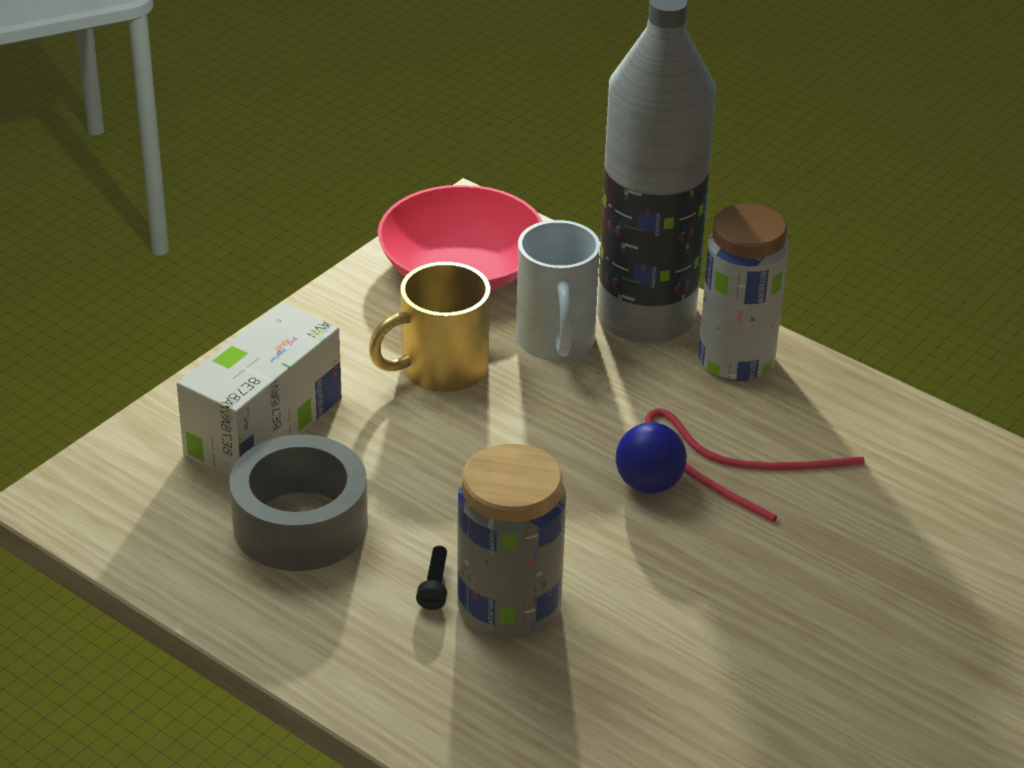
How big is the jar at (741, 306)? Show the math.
Real size ≈ 15.3 cm
Edges: (734, 380), (752, 204)
Apparent size = sqrt((752 - 734)^2 + (380 - 204)^2) = 177 px
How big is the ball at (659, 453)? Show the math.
Real size ≈ 5.5 cm
Edges: (619, 473), (682, 442)
Apparent size = sqrt((682 - 619)^2 + (473 - 442)^2) = 70 px
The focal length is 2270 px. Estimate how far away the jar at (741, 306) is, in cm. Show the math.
Distance from the camera = focal length * real size / apparent size = 2270 * 15.3 / 177 = 196.2 cm
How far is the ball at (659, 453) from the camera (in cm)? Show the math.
Distance from the camera = focal length * real size / apparent size = 2270 * 5.5 / 70 = 178.4 cm
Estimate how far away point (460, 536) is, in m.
1.653
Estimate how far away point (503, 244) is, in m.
2.066
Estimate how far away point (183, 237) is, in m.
3.673
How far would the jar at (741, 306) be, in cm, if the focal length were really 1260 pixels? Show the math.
Distance from the camera = focal length * real size / apparent size = 1260 * 15.3 / 177 = 108.9 cm
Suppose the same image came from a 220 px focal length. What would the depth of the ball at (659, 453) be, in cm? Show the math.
Distance from the camera = focal length * real size / apparent size = 220 * 5.5 / 70 = 17.3 cm
